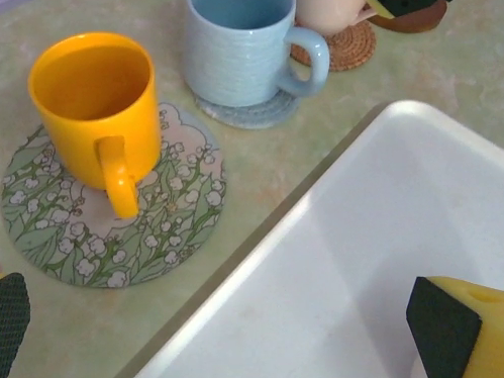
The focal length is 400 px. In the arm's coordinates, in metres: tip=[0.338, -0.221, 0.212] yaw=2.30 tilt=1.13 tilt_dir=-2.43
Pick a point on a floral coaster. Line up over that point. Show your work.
Floral coaster: at (162, 228)
Going straight down, the gripper lands at: (207, 367)
Error right in the picture ≈ -0.037 m
Error up in the picture ≈ 0.094 m
Picture right, in the arm's axes = (cos(yaw), sin(yaw)) = (cos(2.30), sin(2.30)) = (-0.666, 0.746)
Picture up, in the arm's axes = (-sin(yaw), cos(yaw)) = (-0.746, -0.666)
Move = error right × picture right + error up × picture up = -0.037 × (-0.666, 0.746) + 0.094 × (-0.746, -0.666) = (-0.045, -0.090) m
Goal = tip + move = (0.338, -0.221) + (-0.045, -0.090) = (0.293, -0.311) m
Distance to move = √((-0.045)² + (-0.090)²) = 0.101 m
Lined up already (within 0.02 m)? 0.101 ≥ 0.02, so no
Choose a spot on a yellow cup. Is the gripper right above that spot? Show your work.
Yellow cup: at (96, 105)
Going straight down, the gripper lands at: (207, 367)
Error right in the picture ≈ -0.097 m
Error up in the picture ≈ 0.187 m
Picture right, in the arm's axes = (cos(yaw), sin(yaw)) = (cos(2.30), sin(2.30)) = (-0.666, 0.746)
Picture up, in the arm's axes = (-sin(yaw), cos(yaw)) = (-0.746, -0.666)
Move = error right × picture right + error up × picture up = -0.097 × (-0.666, 0.746) + 0.187 × (-0.746, -0.666) = (-0.075, -0.197) m
Goal = tip + move = (0.338, -0.221) + (-0.075, -0.197) = (0.263, -0.418) m
Distance to move = √((-0.075)² + (-0.197)²) = 0.211 m
Lined up (within 0.02 m)? 0.211 ≥ 0.02, so no
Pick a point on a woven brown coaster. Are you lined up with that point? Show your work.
Woven brown coaster: at (348, 50)
Going straight down, the gripper lands at: (207, 367)
Error right in the picture ≈ 0.142 m
Error up in the picture ≈ 0.294 m
Picture right, in the arm's axes = (cos(yaw), sin(yaw)) = (cos(2.30), sin(2.30)) = (-0.666, 0.746)
Picture up, in the arm's axes = (-sin(yaw), cos(yaw)) = (-0.746, -0.666)
Move = error right × picture right + error up × picture up = 0.142 × (-0.666, 0.746) + 0.294 × (-0.746, -0.666) = (-0.314, -0.090) m
Goal = tip + move = (0.338, -0.221) + (-0.314, -0.090) = (0.024, -0.311) m
Distance to move = √((-0.314)² + (-0.090)²) = 0.327 m
Lined up (within 0.02 m)? 0.327 ≥ 0.02, so no
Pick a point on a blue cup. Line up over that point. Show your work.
Blue cup: at (236, 31)
Going straight down, the gripper lands at: (207, 367)
Error right in the picture ≈ 0.016 m
Error up in the picture ≈ 0.213 m
Picture right, in the arm's axes = (cos(yaw), sin(yaw)) = (cos(2.30), sin(2.30)) = (-0.666, 0.746)
Picture up, in the arm's axes = (-sin(yaw), cos(yaw)) = (-0.746, -0.666)
Move = error right × picture right + error up × picture up = 0.016 × (-0.666, 0.746) + 0.213 × (-0.746, -0.666) = (-0.170, -0.130) m
Goal = tip + move = (0.338, -0.221) + (-0.170, -0.130) = (0.168, -0.351) m
Distance to move = √((-0.170)² + (-0.130)²) = 0.214 m
Lined up already (within 0.02 m)? 0.214 ≥ 0.02, so no
